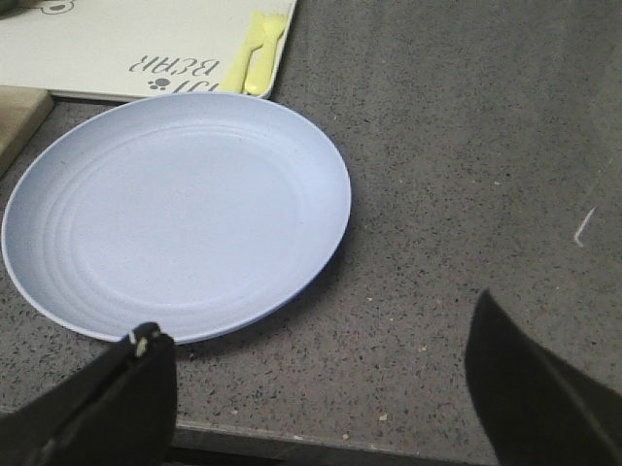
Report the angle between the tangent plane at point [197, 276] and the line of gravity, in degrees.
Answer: 89 deg
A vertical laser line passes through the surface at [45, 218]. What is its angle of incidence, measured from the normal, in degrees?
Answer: 39 deg
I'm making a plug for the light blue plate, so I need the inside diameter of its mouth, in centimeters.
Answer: 22 cm
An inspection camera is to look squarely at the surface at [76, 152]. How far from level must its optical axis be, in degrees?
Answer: 37 deg
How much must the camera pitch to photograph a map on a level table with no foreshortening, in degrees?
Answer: 39 deg
